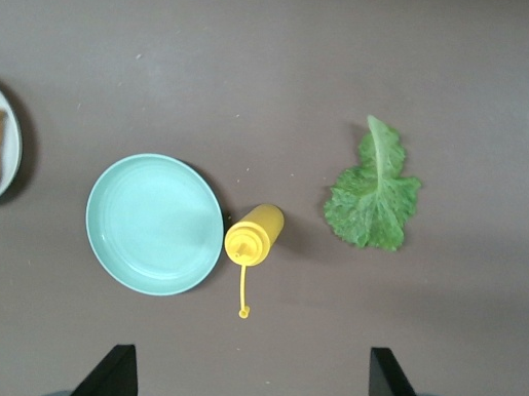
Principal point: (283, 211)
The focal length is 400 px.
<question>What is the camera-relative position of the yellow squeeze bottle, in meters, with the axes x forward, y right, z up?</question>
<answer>0.396, -0.031, -0.024</answer>
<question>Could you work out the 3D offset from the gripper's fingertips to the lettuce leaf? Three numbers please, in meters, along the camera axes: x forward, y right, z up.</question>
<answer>0.348, 0.120, 0.063</answer>
